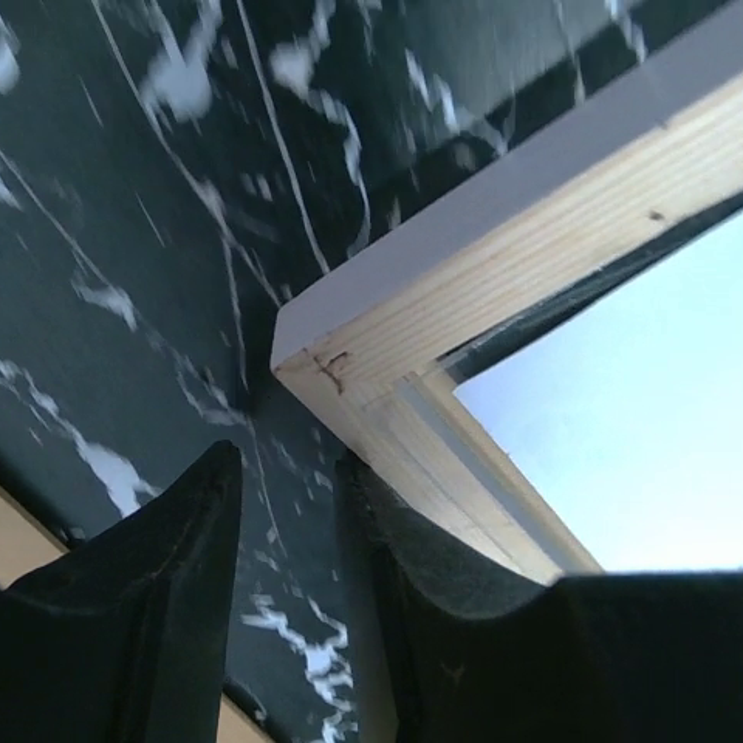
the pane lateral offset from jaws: 9.3 centimeters to the right
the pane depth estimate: 14.0 centimeters
